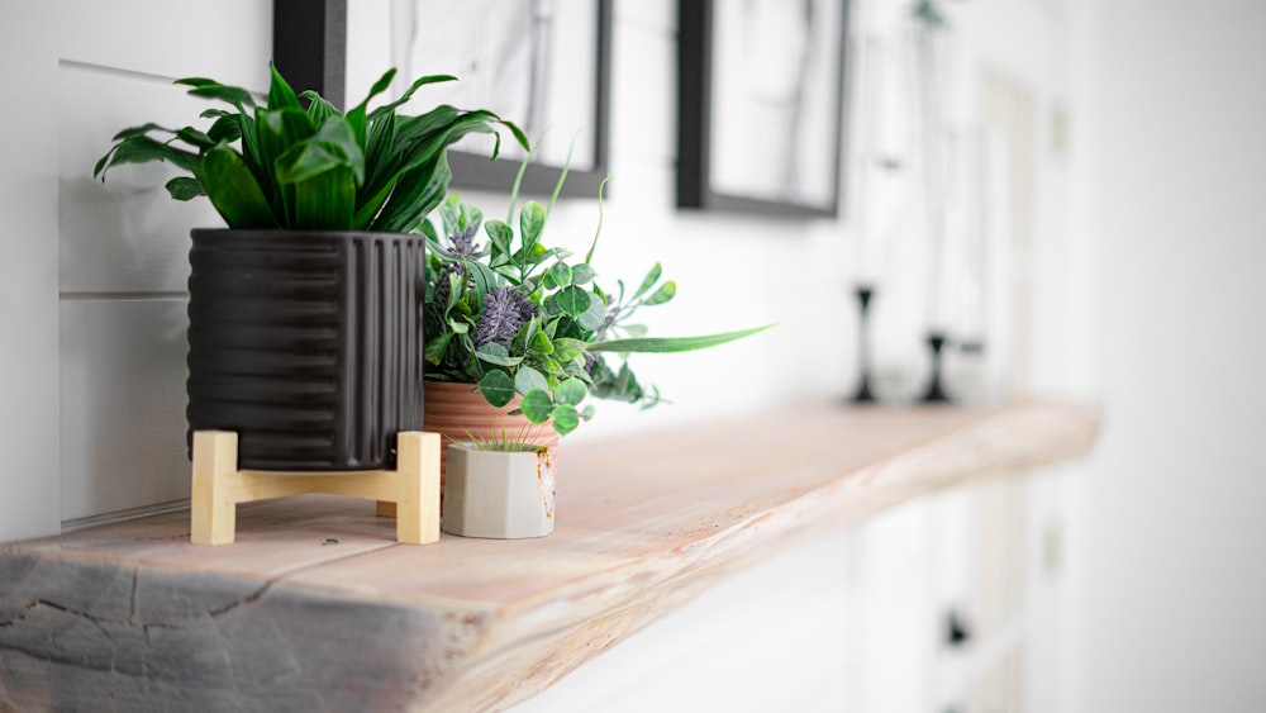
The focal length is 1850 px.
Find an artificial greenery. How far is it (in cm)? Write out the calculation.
Pixel: (309, 158)
Opposite edges: (104, 158), (526, 147)
Apparent size = sqrt((526 - 104)^2 + (158 - 147)^2) = 422 px
Actual size: about 25.0 cm
Distance = focal length * actual size / apparent size = 1850 * 25.0 / 422 = 109.6 cm
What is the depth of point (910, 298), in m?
2.55
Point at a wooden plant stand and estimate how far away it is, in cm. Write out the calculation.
Pixel: (279, 484)
Opposite edges: (193, 486), (438, 486)
Apparent size = 438 - 193 = 245 px
Actual size: about 14.6 cm
Distance = focal length * actual size / apparent size = 1850 * 14.6 / 245 = 110.2 cm
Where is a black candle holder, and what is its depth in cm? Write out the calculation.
Pixel: (864, 346)
Opposite edges: (864, 285), (864, 403)
Apparent size = 403 - 285 = 118 px
Actual size: about 14.1 cm
Distance = focal length * actual size / apparent size = 1850 * 14.1 / 118 = 221.1 cm
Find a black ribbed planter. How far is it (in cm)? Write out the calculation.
Pixel: (307, 346)
Opposite edges: (233, 229), (382, 467)
Apparent size = sqrt((382 - 233)^2 + (467 - 229)^2) = 281 px
Actual size: about 16.4 cm
Distance = focal length * actual size / apparent size = 1850 * 16.4 / 281 = 108.0 cm
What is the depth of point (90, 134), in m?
1.13
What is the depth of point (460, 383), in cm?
119.1
